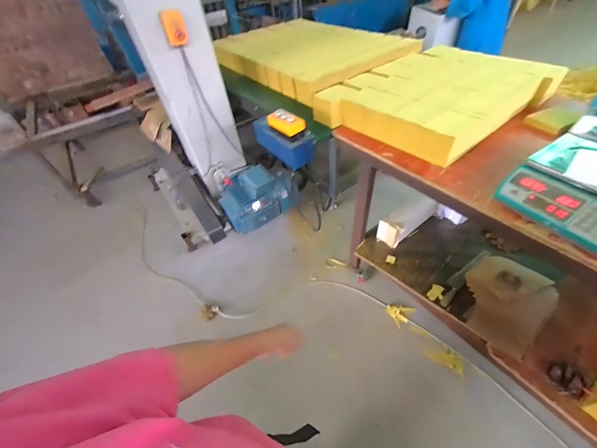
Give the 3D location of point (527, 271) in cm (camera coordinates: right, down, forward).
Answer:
(86.0, 17.8, 96.9)

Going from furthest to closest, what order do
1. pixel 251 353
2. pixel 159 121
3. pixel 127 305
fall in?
pixel 127 305
pixel 159 121
pixel 251 353

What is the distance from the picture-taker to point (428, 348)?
1.230 m

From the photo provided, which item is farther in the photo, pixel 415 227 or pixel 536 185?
pixel 415 227

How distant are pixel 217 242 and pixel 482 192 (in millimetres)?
1354

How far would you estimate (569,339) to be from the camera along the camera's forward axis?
3.070 ft

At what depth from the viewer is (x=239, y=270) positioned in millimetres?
1601

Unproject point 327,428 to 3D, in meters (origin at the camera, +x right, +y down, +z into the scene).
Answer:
(0.125, 0.896, 1.130)

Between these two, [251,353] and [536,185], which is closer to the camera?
[251,353]

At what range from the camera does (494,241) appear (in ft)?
4.097

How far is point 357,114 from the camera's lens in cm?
96.6

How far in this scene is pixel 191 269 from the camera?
154.1 cm

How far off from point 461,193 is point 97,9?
2516 mm

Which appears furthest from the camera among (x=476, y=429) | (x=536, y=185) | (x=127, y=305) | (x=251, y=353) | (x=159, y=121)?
(x=127, y=305)

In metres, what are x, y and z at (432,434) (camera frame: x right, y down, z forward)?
(0.540, 0.849, 1.038)

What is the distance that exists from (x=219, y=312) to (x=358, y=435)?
2.901 ft

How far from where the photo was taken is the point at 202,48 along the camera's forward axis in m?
1.222

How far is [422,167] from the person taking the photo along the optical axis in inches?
34.16

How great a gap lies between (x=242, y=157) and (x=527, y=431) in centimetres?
182.0

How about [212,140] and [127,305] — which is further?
[127,305]

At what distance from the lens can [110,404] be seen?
212 mm

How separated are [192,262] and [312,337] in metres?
0.826

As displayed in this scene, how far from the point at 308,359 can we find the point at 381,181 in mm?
963
